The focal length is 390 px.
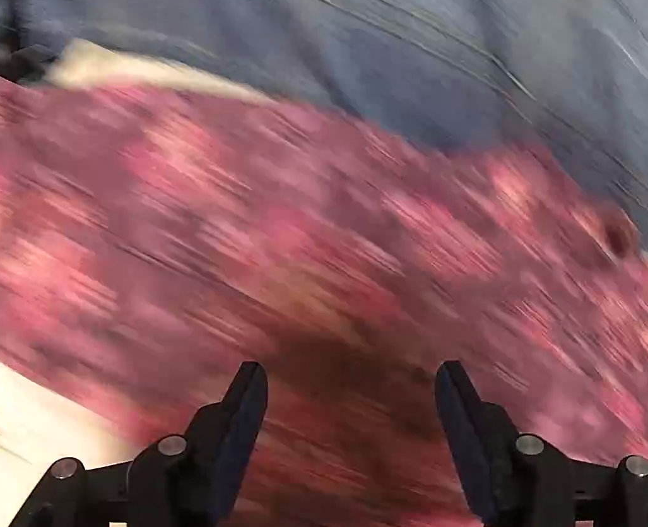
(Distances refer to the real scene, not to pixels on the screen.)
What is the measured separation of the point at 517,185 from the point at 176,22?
0.246m

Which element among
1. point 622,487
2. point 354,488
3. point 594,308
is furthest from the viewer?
point 594,308

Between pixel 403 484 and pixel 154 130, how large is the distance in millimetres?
192

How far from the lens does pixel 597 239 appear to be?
0.227 metres

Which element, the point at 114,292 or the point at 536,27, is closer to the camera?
the point at 114,292

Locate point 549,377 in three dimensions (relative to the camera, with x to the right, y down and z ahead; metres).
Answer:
(0.108, 0.055, 0.159)

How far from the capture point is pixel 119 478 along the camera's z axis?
70 mm

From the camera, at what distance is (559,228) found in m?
0.221

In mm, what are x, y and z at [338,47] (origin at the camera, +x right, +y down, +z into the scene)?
(7, -131, 210)

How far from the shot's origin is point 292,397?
0.133 m

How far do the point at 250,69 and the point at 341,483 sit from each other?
22.8 cm

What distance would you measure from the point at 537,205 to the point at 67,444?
0.277m

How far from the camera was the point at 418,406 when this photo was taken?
0.466 feet

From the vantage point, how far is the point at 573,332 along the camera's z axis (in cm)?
17.8

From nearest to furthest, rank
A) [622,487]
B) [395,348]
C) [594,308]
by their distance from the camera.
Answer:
1. [622,487]
2. [395,348]
3. [594,308]

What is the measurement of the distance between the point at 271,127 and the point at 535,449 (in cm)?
18.6

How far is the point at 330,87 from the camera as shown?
224mm

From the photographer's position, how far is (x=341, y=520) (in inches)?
4.48

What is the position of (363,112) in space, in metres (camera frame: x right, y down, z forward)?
(0.023, -0.093, 0.226)

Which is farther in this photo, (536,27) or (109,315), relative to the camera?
(536,27)

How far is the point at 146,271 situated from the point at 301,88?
0.149 m

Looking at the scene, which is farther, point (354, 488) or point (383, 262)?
point (383, 262)

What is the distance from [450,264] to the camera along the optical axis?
0.594ft
